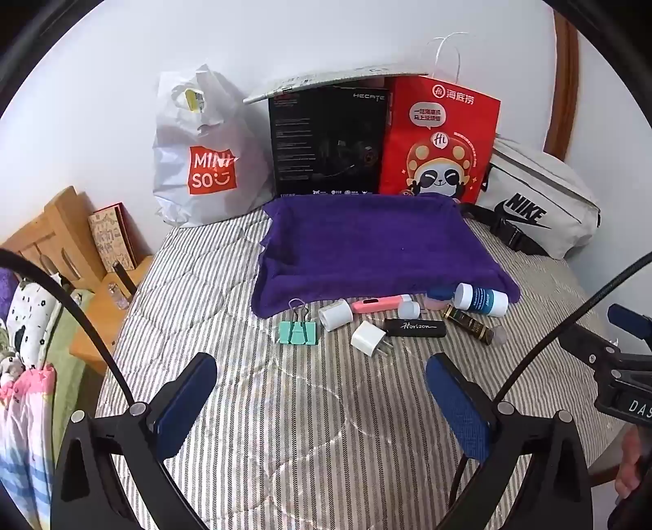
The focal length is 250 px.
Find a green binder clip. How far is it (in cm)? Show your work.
Location: (297, 332)
Endpoints: (280, 321), (314, 321)
Apparent size = 314 - 280 = 34 px
Physical size ≈ 3.8 cm
Distance = focal length * physical size / apparent size = 250 * 3.8 / 34 = 27.9 cm
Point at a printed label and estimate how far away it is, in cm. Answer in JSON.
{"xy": [211, 173], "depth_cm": 35.0}
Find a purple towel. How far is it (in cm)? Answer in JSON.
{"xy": [329, 247], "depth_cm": 38.4}
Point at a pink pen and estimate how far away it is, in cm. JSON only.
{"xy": [388, 302], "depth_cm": 30.0}
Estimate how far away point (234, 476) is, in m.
0.174
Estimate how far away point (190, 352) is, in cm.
26.7
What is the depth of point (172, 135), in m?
0.296
